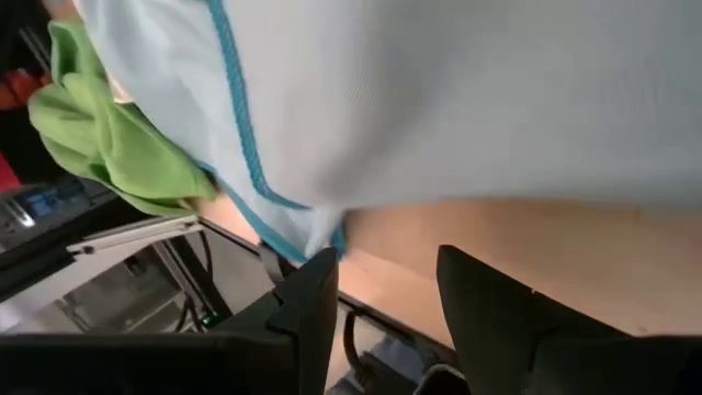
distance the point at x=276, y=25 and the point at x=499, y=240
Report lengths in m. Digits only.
0.089
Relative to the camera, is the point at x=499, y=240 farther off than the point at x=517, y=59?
yes
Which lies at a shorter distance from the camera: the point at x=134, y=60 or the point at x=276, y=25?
point at x=276, y=25
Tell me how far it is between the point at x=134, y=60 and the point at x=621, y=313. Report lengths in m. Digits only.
0.238
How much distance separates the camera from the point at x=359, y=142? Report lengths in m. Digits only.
0.084
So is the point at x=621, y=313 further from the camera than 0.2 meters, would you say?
no
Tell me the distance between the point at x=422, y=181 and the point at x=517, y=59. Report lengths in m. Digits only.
0.033
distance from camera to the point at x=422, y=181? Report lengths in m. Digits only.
0.088
